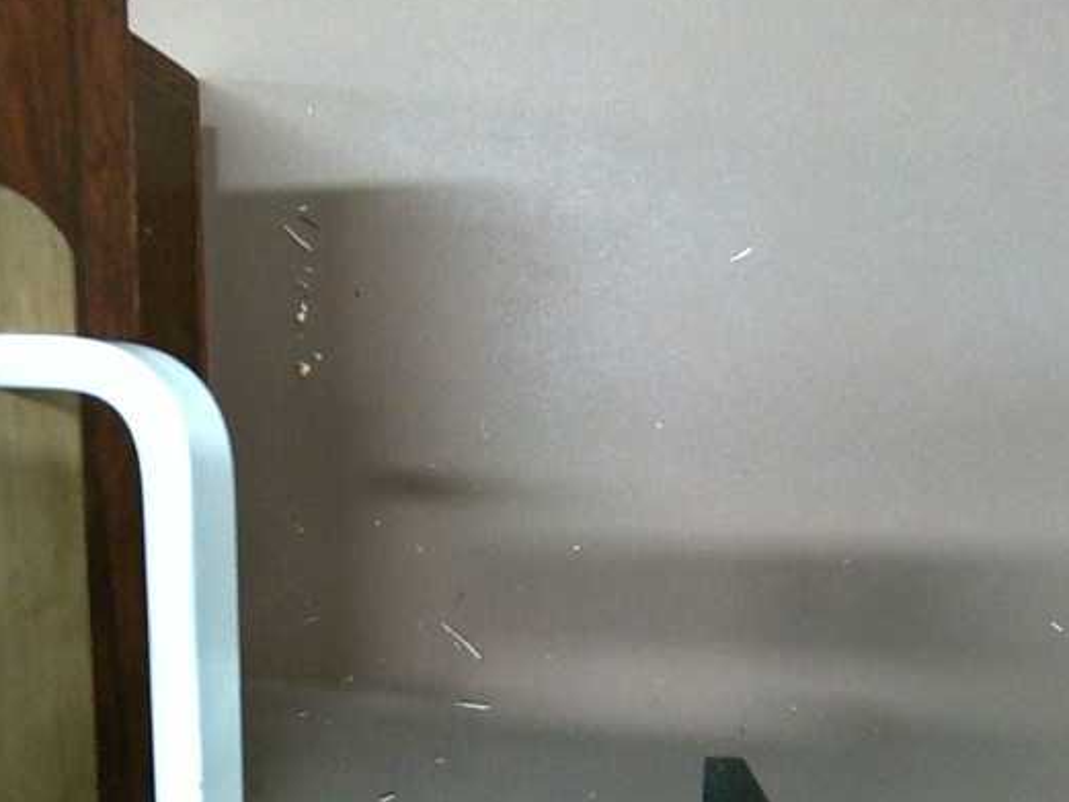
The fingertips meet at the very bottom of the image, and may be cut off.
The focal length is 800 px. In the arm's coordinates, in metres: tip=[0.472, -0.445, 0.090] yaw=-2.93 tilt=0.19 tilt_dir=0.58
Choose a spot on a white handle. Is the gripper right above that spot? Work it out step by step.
White handle: at (173, 417)
Where the gripper would land: (544, 630)
Error right in the image ~ -0.027 m
Error up in the image ~ 0.080 m
Image right, in the arm's axes = (cos(yaw), sin(yaw)) = (cos(-2.93), sin(-2.93)) = (-0.978, -0.210)
Image up, in the arm's axes = (-sin(yaw), cos(yaw)) = (0.210, -0.978)
Move = error right * image right + error up * image up = -0.027 * (-0.978, -0.210) + 0.080 * (0.210, -0.978) = (0.043, -0.073) m
New position = tip + move = (0.472, -0.445) + (0.043, -0.073) = (0.515, -0.518) m
Distance to move = sqrt(0.043**2 + (-0.073)**2) = 0.085 m
Lined up (within 0.02 m)? 0.085 >= 0.02, so no
